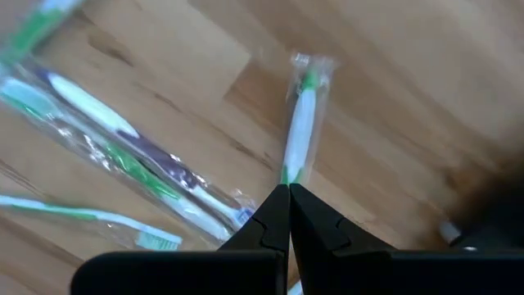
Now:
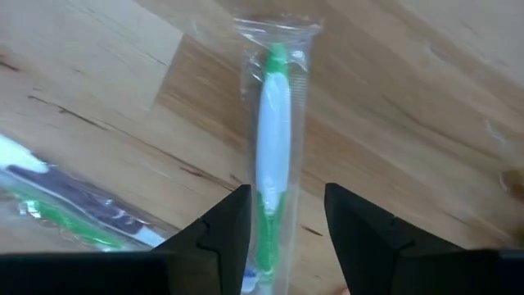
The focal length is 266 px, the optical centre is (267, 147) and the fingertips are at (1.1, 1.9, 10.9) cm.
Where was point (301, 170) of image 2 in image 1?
[315, 155]
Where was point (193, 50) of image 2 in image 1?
[256, 68]
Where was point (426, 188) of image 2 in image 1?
[393, 175]
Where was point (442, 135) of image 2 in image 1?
[407, 140]
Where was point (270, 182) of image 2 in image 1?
[293, 161]
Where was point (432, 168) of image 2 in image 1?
[398, 161]
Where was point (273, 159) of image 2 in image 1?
[299, 144]
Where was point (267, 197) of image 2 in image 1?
[290, 170]
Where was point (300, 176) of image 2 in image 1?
[313, 159]
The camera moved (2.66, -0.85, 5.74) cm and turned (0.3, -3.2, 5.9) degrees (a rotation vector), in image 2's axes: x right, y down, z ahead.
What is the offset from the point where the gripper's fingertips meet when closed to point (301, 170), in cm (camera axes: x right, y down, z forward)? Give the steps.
Match in image 1: (315, 155)
Lens distortion: small
With the camera's turn undone = (315, 155) rotated by (-0.3, 3.2, -5.9) degrees = (331, 151)
Parallax in x = 331 − 301 = 30 px
Pixels from centre = 331 − 267 = 64 px
Depth = (focal length × move right − pixels from centre × move ahead) / parallax = (266 × 2.66 − 64 × 5.74) / 30 = (707.56 − 367.36) / 30 = 340.2 / 30 = 11.3 cm
Right of the camera = (x − centre x) × depth / focal length = (301 − 267) × 11.3 / 266 = 1.4 cm
Down from the camera = (y − centre y) × depth / focal length = (170 − 147) × 11.3 / 266 = 1.0 cm
Offset = (right, down, depth) − fingertips = (1.4, 1.0, 11.3) − (1.1, 1.9, 10.9) = (0.3, -0.9, 0.4) cm
Between the fingers? maybe
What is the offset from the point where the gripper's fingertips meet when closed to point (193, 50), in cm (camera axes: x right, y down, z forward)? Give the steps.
Match in image 1: (256, 68)
Lens distortion: small
With the camera's turn undone = (256, 68) rotated by (-0.3, 3.2, -5.9) degrees = (263, 70)
Parallax in x = 263 − 193 = 70 px
Pixels from centre = 263 − 267 = -4 px
Depth = (focal length × move right − pixels from centre × move ahead) / parallax = (266 × 2.66 − (-4) × 5.74) / 70 = (707.56 − (-22.96)) / 70 = 730.52 / 70 = 10.4 cm
Right of the camera = (x − centre x) × depth / focal length = (193 − 267) × 10.4 / 266 = -2.9 cm
Down from the camera = (y − centre y) × depth / focal length = (50 − 147) × 10.4 / 266 = -3.8 cm
Offset = (right, down, depth) − fingertips = (-2.9, -3.8, 10.4) − (1.1, 1.9, 10.9) = (-4.0, -5.7, -0.5) cm
Between the fingers? no
